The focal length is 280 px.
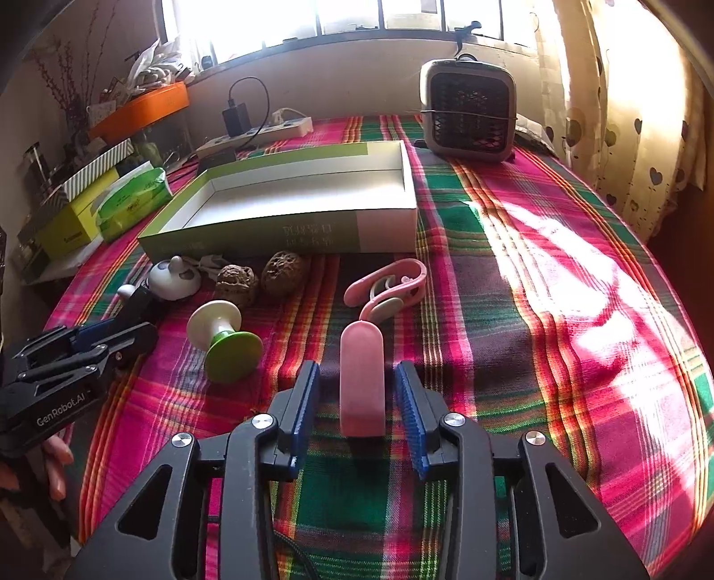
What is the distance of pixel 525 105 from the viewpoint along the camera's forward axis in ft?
1.447

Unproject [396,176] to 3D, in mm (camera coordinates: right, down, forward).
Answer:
(43, -129, 265)

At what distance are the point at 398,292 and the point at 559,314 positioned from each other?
4.09 inches

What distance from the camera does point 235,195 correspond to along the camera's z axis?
28.6 centimetres

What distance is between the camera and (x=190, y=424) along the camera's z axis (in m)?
0.117

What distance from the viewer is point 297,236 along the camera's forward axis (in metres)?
0.180

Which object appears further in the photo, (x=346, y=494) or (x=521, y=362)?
(x=521, y=362)

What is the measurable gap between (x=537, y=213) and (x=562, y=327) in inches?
5.35

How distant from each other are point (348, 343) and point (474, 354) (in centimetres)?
6.4

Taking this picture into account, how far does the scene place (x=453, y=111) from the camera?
0.823 ft

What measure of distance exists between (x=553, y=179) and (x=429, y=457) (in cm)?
37.0

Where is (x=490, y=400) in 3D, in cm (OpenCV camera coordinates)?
(6.4, 4.8, 11.3)

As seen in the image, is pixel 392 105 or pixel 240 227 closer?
pixel 240 227

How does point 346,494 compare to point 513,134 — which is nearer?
point 346,494

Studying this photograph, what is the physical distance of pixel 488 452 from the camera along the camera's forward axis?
6.1cm

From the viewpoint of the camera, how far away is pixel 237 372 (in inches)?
5.08

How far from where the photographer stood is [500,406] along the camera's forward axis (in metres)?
0.110

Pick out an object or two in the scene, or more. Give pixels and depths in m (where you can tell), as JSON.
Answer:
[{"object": "small heater", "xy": [469, 116], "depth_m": 0.250}, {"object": "curtain", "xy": [625, 134]}, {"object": "pink clip", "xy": [393, 286], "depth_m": 0.154}, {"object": "open green-and-white box", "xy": [286, 237], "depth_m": 0.182}, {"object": "green-and-white spool", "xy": [223, 339], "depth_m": 0.114}]
